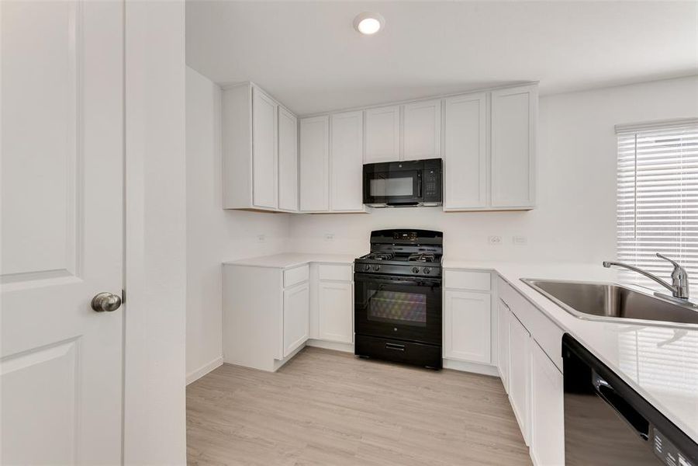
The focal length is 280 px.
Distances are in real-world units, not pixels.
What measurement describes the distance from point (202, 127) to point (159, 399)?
6.68 feet

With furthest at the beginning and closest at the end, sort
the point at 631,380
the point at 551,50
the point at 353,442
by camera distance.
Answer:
the point at 551,50, the point at 353,442, the point at 631,380

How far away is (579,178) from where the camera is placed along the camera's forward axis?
2602 mm

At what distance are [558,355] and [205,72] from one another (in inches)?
115

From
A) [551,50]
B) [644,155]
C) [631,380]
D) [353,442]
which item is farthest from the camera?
[644,155]

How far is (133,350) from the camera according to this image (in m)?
1.03

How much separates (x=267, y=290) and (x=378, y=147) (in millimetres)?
1782

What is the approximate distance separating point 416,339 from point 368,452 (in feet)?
3.56

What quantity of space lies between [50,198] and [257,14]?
1488 millimetres

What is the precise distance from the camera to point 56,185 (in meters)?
0.86

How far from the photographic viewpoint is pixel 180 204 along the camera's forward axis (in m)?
1.23

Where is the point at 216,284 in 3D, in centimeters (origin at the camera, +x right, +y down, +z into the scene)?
(-119, 46, 252)

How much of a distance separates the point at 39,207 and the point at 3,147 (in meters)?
0.17

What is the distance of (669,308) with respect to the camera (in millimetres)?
1239

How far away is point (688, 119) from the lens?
2.29m

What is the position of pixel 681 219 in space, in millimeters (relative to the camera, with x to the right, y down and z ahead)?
(2722, -111, 2297)

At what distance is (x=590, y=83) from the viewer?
244 cm

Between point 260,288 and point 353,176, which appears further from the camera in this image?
point 353,176

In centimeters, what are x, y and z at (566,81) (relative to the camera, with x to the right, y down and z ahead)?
(187, -130, 240)

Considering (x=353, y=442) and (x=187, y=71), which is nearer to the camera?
(x=353, y=442)

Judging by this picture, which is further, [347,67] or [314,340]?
[314,340]

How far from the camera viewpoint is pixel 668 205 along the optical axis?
234 centimetres

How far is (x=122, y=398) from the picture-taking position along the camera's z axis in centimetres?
101
